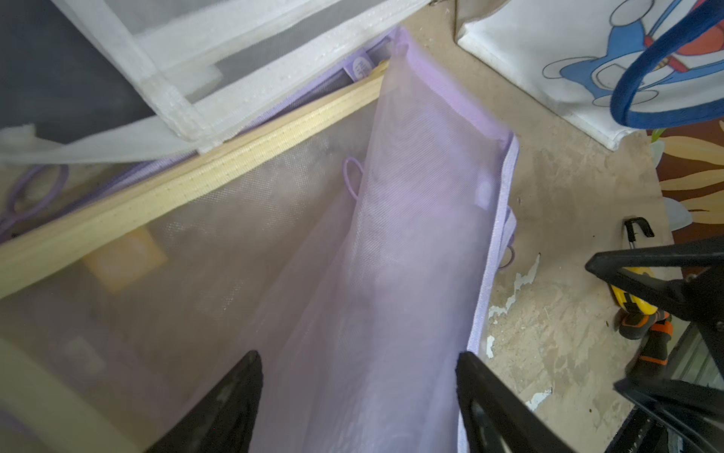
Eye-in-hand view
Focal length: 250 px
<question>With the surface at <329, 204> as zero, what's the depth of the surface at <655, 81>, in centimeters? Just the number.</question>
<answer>8.8</answer>
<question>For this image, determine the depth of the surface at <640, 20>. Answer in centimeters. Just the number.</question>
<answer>19.5</answer>
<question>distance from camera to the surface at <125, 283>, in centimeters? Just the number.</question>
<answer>10.6</answer>
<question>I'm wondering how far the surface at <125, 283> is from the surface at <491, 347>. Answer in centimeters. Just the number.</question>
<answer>23.1</answer>
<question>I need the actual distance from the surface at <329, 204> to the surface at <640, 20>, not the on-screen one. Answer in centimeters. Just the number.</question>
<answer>27.4</answer>
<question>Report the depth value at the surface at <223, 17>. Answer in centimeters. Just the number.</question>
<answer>10.7</answer>
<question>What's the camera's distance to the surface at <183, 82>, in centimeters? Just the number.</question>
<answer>10.0</answer>
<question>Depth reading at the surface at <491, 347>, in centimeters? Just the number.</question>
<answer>19.8</answer>
